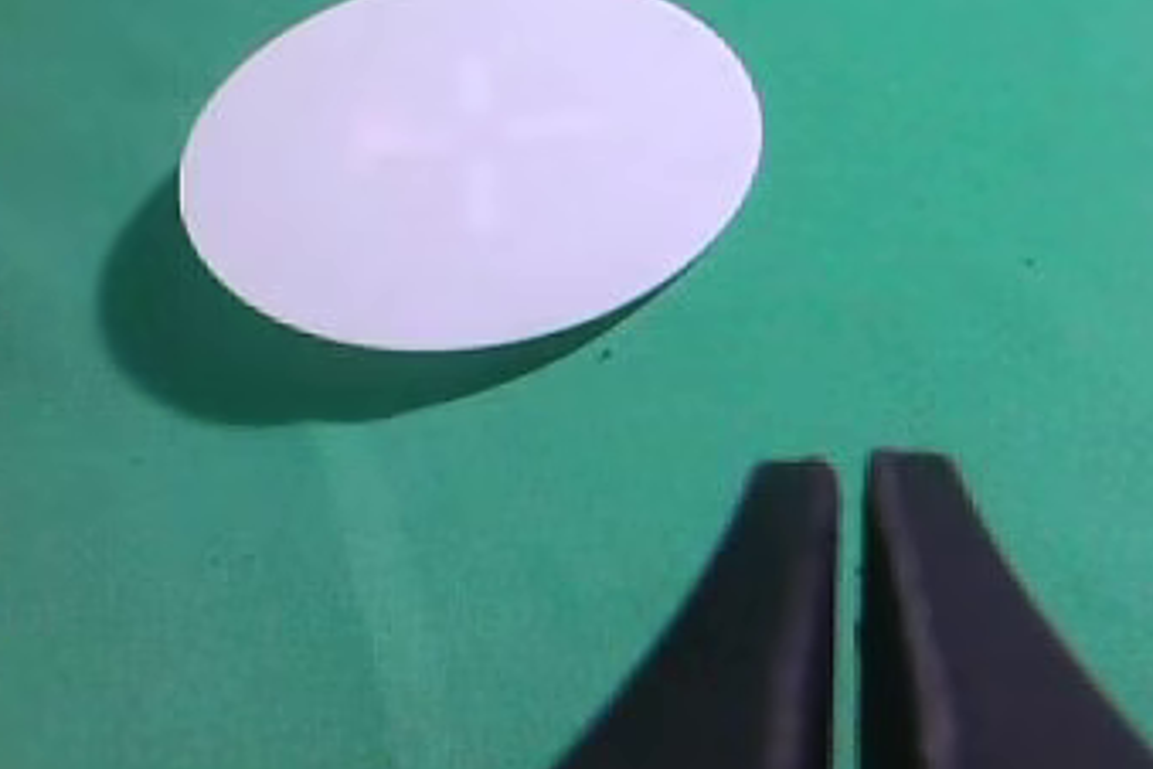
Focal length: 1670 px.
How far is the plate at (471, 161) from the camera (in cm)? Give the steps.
Physical span ≈ 12.0 cm
Edges: (178, 197), (762, 124)
Span in the image = √((762 − 178)² + (197 − 124)²) = 589 px
Distance = focal length × physical span ÷ span in the image = 1670 × 12.0 ÷ 589 = 34.0 cm
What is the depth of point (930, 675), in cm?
8.7
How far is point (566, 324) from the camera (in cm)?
31.1
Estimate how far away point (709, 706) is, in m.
0.084
